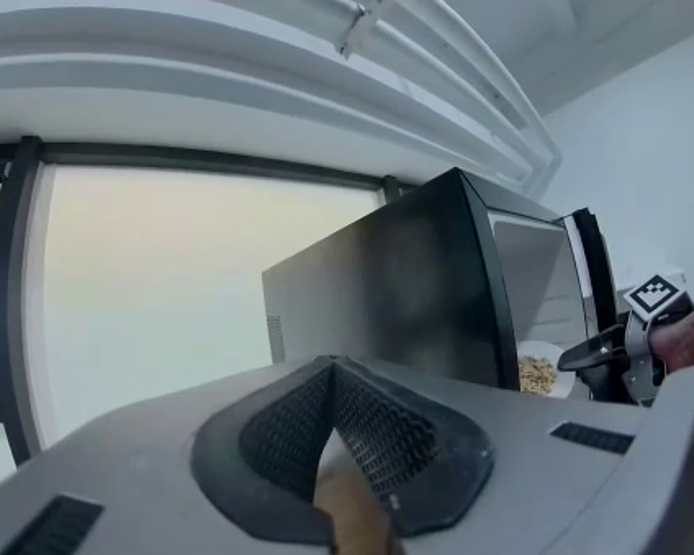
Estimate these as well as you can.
Between the point at <252, 198> and the point at <547, 267>, the one that comes first in depth is the point at <547, 267>.
Measured from the camera, the farther of the point at <153, 266> and the point at <429, 87> is the point at <429, 87>.
With the point at <365, 334> set to zero depth, the point at <441, 102> sits at 939 millimeters.
The point at <390, 436> appears at a camera distance of 82 millimeters.
